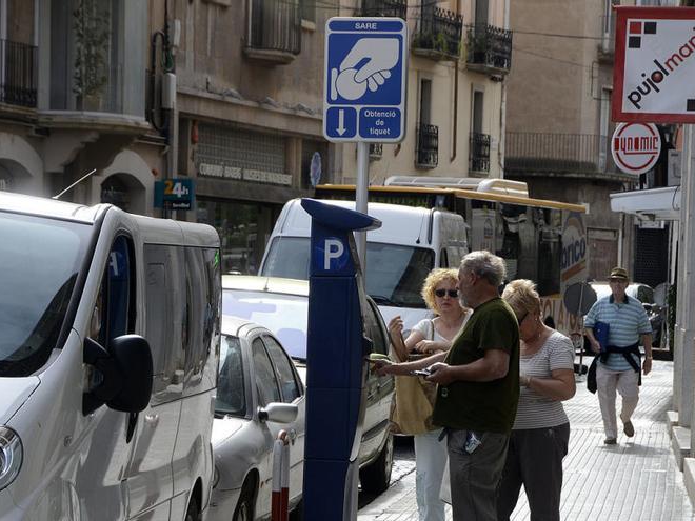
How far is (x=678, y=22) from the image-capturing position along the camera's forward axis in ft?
37.5

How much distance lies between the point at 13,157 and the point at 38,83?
146cm

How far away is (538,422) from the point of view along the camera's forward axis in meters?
8.56

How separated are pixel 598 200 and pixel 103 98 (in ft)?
102

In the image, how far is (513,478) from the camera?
28.5 feet

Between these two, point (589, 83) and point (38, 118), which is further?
point (589, 83)

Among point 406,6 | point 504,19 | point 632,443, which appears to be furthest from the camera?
point 504,19

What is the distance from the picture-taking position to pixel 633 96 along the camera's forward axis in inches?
460

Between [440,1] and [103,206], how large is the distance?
36018 millimetres

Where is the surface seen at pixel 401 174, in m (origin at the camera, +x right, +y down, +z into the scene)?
(1.47, -2.33, 43.40)

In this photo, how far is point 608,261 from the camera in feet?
185

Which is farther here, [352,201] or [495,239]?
[495,239]

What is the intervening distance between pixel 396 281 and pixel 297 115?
1740cm

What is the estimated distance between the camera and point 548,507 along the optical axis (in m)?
8.50

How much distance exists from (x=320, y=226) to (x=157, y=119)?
22.8 meters

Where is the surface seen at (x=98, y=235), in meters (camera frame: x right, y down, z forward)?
(-0.96, -0.10, 6.20)

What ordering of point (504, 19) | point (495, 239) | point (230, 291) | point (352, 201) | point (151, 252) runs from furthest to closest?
point (504, 19), point (495, 239), point (352, 201), point (230, 291), point (151, 252)

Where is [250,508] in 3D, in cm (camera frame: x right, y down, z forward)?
(-55, 141, 910)

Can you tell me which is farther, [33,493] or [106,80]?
[106,80]

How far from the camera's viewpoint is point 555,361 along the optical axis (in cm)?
858

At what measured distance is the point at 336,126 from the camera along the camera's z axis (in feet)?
31.2

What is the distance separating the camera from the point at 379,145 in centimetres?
3967

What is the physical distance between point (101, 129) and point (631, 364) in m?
13.2
